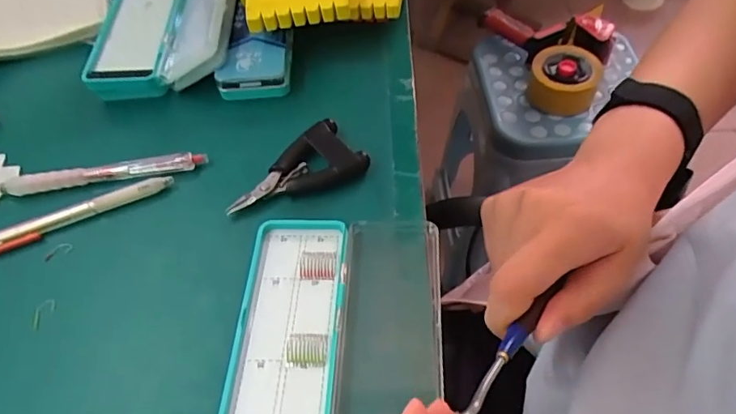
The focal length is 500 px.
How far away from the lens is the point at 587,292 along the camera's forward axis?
24.2cm

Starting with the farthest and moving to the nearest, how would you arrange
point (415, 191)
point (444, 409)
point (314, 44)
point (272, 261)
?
point (314, 44) > point (415, 191) > point (272, 261) > point (444, 409)

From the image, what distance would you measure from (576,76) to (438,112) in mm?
654

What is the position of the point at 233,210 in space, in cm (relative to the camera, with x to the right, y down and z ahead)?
(-8.9, 0.2, 33.7)

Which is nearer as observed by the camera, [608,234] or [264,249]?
[608,234]

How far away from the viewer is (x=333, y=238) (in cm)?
31.7

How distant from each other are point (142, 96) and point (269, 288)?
0.213 metres

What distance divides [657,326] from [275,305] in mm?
218

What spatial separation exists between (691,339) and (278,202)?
0.254 m

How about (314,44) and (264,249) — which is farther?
(314,44)

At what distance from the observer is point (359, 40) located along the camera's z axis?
0.440 m

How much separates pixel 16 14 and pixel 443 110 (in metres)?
0.953

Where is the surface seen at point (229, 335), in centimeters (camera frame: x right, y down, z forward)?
(-7.8, 7.3, 28.7)

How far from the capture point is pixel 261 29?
39.4cm

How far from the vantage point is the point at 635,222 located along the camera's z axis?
263mm

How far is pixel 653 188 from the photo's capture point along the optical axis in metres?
0.290

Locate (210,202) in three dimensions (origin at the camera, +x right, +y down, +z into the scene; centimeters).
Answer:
(-11.1, -0.3, 35.8)

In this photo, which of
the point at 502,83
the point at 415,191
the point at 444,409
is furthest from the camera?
the point at 502,83

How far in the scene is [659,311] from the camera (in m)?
0.279

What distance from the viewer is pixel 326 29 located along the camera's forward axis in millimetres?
408

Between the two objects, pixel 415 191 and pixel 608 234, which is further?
pixel 415 191

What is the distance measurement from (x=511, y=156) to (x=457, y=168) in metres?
0.415

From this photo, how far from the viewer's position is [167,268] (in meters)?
0.328
